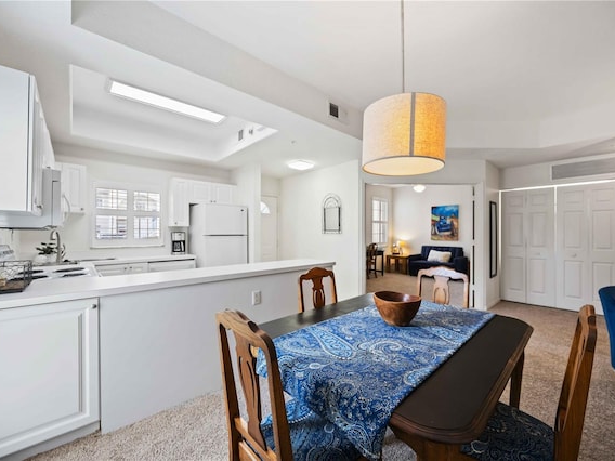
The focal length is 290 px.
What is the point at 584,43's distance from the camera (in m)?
2.17

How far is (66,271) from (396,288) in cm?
573

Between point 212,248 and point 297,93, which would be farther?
point 212,248

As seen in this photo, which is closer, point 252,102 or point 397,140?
point 397,140

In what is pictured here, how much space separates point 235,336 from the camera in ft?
3.19

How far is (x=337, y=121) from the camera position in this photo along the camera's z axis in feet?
10.4

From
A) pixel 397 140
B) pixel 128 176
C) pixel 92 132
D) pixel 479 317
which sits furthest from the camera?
pixel 128 176

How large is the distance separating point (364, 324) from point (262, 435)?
77 centimetres

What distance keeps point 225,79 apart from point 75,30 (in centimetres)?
90

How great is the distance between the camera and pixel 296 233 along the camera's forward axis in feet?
19.1

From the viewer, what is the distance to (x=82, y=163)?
4191mm

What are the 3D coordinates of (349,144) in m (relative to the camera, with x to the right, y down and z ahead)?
(0.55, -1.12, 3.69)

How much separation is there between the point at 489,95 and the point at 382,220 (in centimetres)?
601

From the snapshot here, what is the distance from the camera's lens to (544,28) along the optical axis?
6.63ft

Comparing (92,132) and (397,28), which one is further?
(92,132)

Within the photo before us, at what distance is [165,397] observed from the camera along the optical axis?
2035 millimetres

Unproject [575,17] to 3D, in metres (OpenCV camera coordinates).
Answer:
(1.85, -1.46, 1.91)

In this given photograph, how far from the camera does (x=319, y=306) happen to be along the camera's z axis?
2.10m

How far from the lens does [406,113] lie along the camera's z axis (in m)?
1.37

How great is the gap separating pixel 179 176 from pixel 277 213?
207 cm

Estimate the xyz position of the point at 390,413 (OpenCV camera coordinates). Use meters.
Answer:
(0.25, 0.55, 0.85)

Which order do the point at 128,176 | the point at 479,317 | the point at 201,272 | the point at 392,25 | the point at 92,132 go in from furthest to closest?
the point at 128,176 → the point at 92,132 → the point at 201,272 → the point at 392,25 → the point at 479,317

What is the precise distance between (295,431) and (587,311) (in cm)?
125
